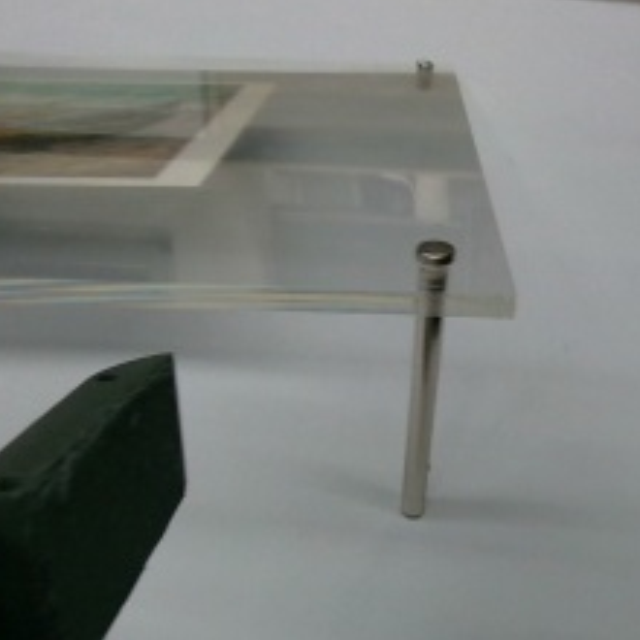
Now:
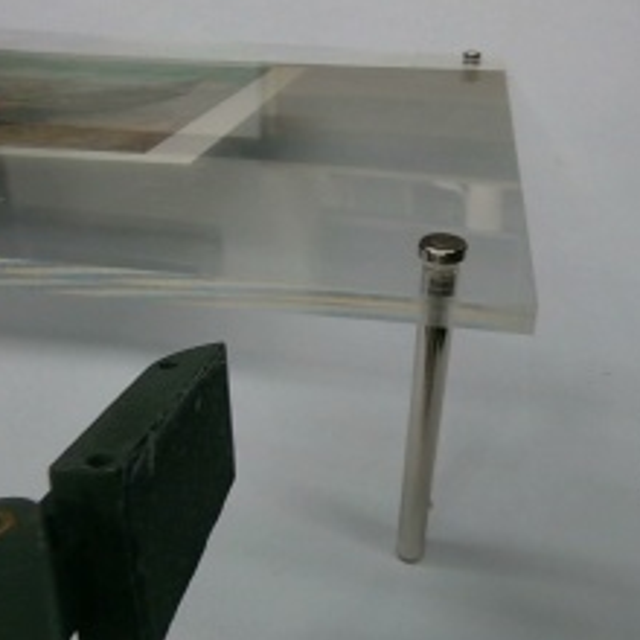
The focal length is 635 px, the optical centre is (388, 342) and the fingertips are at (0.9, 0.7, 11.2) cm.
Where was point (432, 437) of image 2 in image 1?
[429, 412]
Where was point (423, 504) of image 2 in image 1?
[423, 468]
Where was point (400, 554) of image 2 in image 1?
[403, 511]
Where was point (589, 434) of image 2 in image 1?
[558, 400]
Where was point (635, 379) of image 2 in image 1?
[592, 352]
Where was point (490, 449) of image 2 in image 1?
[474, 414]
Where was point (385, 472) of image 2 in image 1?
[380, 443]
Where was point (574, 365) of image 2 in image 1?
[541, 341]
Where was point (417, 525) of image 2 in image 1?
[418, 486]
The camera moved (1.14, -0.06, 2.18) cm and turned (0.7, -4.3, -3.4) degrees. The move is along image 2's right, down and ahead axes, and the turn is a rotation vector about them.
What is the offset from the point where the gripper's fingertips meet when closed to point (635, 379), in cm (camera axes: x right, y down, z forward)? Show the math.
Same point in image 1: (592, 352)
Lens distortion: small
With the camera's turn undone = (592, 352) rotated by (-0.7, 4.3, 3.4) degrees = (645, 374)
Shift in x = 645 - 635 = 10 px
Pixels from centre = 645 - 388 = 257 px
Depth = (focal length * move right - pixels from centre * move ahead) / shift = (635 * 1.14 - 257 * 2.18) / 10 = (723.9 - 560.26) / 10 = 163.64 / 10 = 16.4 cm
Right of the camera = (x - centre x) * depth / focal length = (635 - 388) * 16.4 / 635 = 6.4 cm
Down from the camera = (y - centre y) * depth / focal length = (379 - 342) * 16.4 / 635 = 1.0 cm
From the fingertips = (right, down, depth) - fingertips = (6.4, 1.0, 16.4) - (0.9, 0.7, 11.2) = (5.5, 0.3, 5.2) cm
Between the fingers? no
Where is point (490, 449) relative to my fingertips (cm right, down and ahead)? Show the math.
Same point in image 1: (474, 414)
Lens distortion: small
With the camera's turn undone = (474, 414) rotated by (-0.7, 4.3, 3.4) degrees = (519, 429)
Shift in x = 519 - 490 = 29 px
Pixels from centre = 519 - 388 = 131 px
Depth = (focal length * move right - pixels from centre * move ahead) / shift = (635 * 1.14 - 131 * 2.18) / 29 = (723.9 - 285.58) / 29 = 438.32 / 29 = 15.1 cm
Right of the camera = (x - centre x) * depth / focal length = (490 - 388) * 15.1 / 635 = 2.4 cm
Down from the camera = (y - centre y) * depth / focal length = (449 - 342) * 15.1 / 635 = 2.5 cm
From the fingertips = (right, down, depth) - fingertips = (2.4, 2.5, 15.1) - (0.9, 0.7, 11.2) = (1.5, 1.8, 3.9) cm
Between the fingers? no
